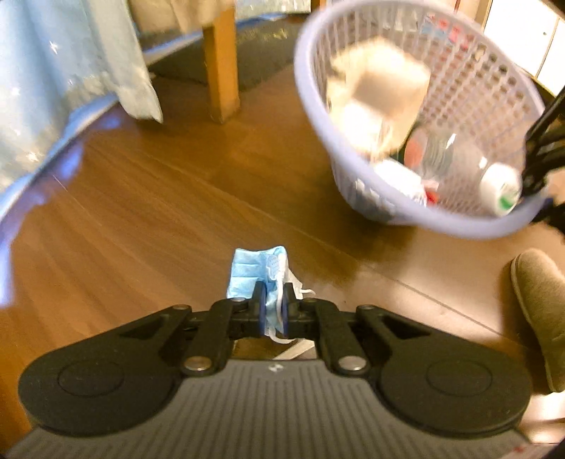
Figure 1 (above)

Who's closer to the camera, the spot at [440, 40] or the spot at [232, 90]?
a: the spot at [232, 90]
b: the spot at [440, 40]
b
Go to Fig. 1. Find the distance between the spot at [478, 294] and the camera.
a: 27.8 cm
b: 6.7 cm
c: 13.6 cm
a
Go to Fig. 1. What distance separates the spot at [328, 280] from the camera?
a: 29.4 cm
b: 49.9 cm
a
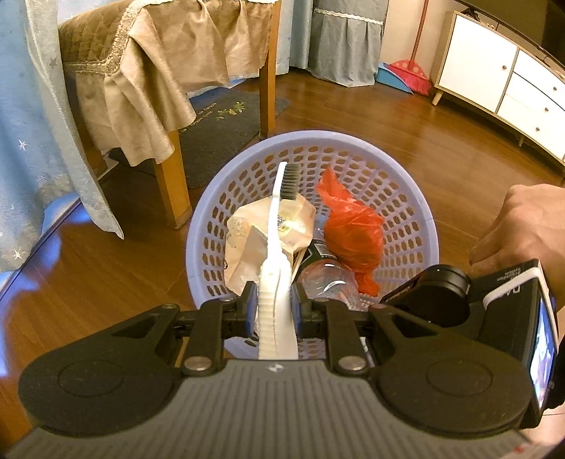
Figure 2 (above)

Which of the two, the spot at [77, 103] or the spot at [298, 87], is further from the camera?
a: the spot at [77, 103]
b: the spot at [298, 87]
b
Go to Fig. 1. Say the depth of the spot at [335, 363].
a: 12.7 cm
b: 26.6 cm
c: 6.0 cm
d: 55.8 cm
c
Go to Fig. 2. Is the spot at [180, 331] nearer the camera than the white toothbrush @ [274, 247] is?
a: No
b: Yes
b
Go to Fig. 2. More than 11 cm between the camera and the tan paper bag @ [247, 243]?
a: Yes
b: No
a
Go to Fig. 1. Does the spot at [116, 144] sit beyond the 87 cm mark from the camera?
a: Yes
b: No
b
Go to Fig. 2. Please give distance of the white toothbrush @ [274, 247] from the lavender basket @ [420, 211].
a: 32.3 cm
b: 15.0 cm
b
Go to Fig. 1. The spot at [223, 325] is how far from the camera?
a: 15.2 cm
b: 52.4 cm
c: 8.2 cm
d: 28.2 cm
c
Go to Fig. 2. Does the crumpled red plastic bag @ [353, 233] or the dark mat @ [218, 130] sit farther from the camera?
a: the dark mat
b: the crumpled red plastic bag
a
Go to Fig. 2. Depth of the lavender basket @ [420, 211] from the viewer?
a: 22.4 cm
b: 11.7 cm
a
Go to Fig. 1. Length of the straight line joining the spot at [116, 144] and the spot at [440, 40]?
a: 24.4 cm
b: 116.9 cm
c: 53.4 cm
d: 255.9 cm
c
